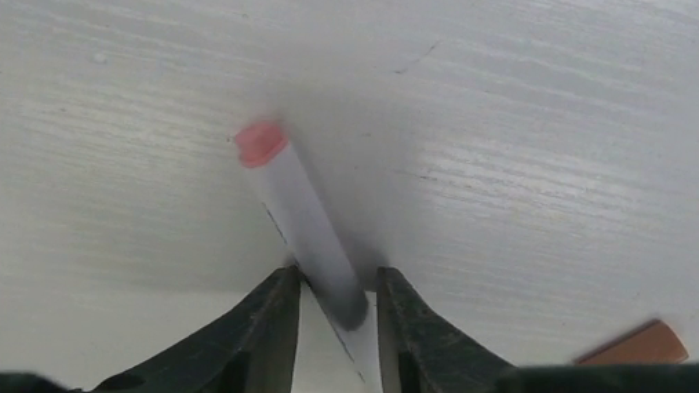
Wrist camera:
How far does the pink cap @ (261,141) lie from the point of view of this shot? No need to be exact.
5 inches.

